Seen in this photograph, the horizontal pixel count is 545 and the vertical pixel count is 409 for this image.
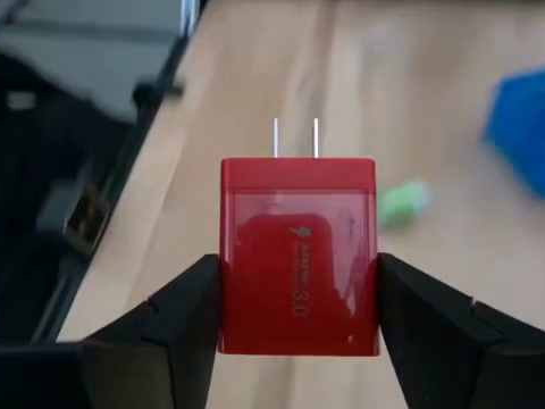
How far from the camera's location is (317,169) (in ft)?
0.333

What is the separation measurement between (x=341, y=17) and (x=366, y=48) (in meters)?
0.073

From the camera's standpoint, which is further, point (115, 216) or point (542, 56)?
point (542, 56)

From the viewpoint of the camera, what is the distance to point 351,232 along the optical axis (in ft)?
0.323

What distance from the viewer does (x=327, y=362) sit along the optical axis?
0.865 feet

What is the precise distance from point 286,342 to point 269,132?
31.2cm

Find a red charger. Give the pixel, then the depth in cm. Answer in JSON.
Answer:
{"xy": [295, 255], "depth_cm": 9.8}

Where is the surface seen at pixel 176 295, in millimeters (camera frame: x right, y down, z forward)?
(-20, 19, 75)

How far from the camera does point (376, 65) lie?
439 millimetres

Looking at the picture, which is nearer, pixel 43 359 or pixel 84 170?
pixel 43 359

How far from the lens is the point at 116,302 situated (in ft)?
0.952

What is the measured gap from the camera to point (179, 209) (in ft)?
1.106

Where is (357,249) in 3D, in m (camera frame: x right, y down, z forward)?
(0.022, 0.012, 0.098)

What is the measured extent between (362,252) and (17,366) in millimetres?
80

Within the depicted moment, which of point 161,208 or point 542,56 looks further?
point 542,56

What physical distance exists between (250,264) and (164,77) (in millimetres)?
396

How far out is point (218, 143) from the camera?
37.9cm

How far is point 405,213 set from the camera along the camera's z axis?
304 mm
